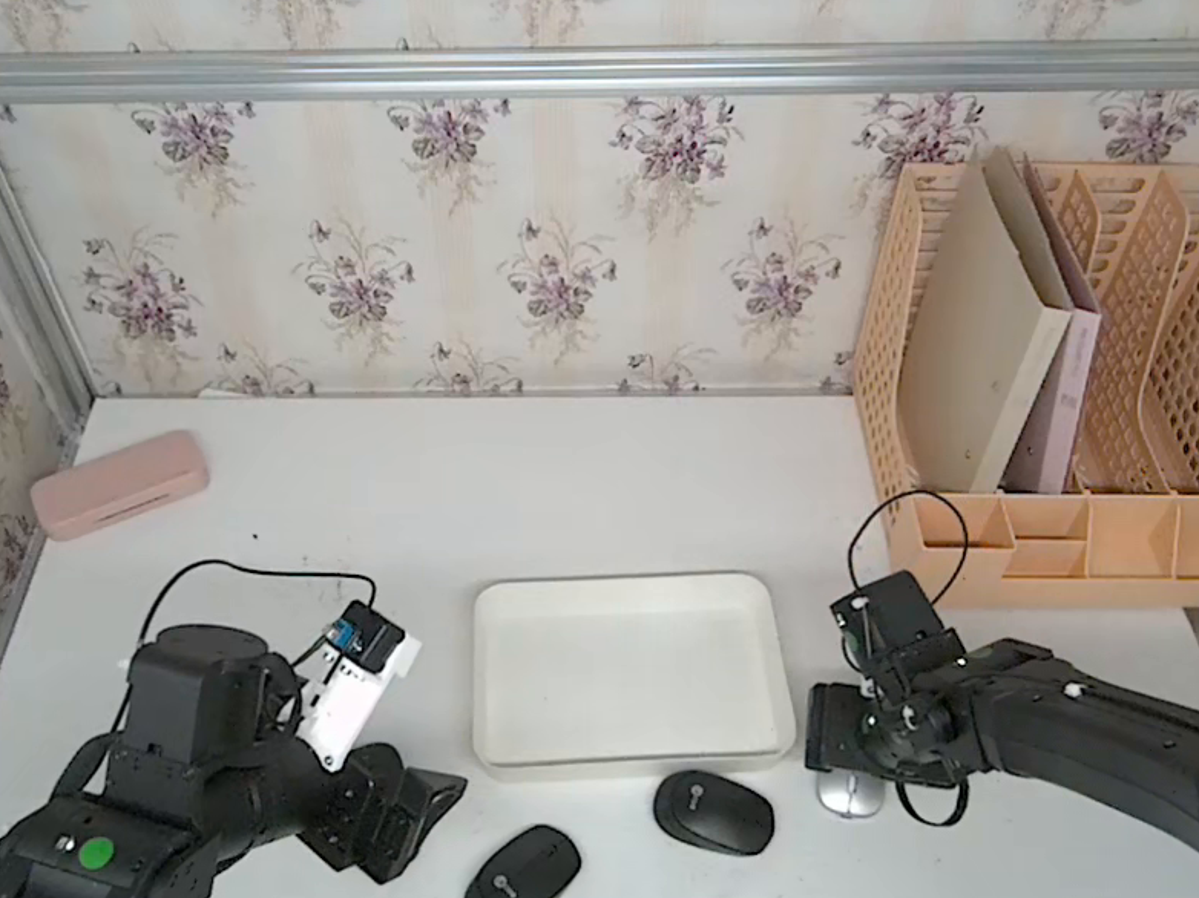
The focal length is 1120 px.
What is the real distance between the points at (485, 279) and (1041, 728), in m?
0.746
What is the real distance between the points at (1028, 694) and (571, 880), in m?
0.401
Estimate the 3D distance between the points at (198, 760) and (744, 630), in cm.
58.5
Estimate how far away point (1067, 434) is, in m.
0.964
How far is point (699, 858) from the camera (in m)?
0.895
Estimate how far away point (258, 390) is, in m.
1.259
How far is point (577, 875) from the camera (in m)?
0.879
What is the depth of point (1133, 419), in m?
1.090
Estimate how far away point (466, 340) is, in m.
1.219
